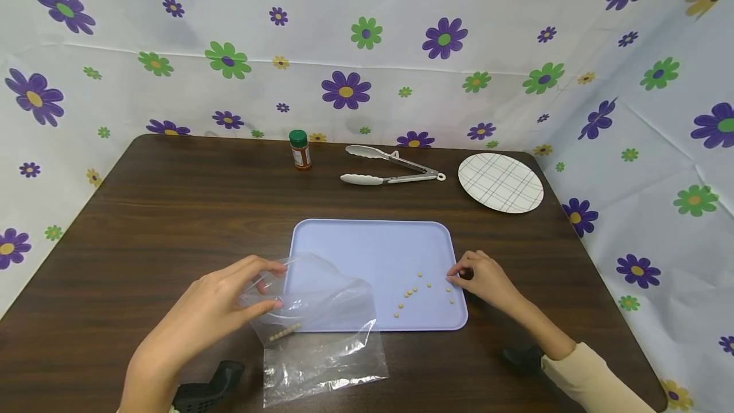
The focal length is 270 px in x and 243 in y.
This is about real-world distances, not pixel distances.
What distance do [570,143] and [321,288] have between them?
0.650 metres

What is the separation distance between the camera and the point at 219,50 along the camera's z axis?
1.487 ft

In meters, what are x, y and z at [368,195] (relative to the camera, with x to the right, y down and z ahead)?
(0.002, -0.029, 0.592)

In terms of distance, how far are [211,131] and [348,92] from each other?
353 millimetres

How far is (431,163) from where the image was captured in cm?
64.6

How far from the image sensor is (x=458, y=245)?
52.5 cm

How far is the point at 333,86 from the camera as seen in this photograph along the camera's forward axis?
0.519m

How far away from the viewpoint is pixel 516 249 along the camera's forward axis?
0.532 metres

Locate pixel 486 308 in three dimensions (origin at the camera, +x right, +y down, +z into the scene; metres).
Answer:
(0.202, 0.193, 0.454)

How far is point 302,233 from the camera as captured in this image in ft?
1.642

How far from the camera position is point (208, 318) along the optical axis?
0.246 metres

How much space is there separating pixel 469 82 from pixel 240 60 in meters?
0.428

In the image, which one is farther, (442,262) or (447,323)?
(442,262)

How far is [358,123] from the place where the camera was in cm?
62.2

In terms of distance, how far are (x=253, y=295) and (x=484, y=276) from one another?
33.4 cm

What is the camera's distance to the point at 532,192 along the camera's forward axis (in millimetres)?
623

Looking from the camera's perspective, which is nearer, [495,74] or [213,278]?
[213,278]

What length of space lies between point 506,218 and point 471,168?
161 mm

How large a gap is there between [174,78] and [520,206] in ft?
2.507

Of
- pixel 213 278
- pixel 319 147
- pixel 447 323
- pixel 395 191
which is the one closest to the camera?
pixel 213 278

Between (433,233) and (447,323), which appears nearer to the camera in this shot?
(447,323)

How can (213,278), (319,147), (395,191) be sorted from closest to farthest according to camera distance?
(213,278), (395,191), (319,147)

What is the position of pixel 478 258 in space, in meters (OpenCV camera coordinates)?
(0.187, 0.096, 0.450)
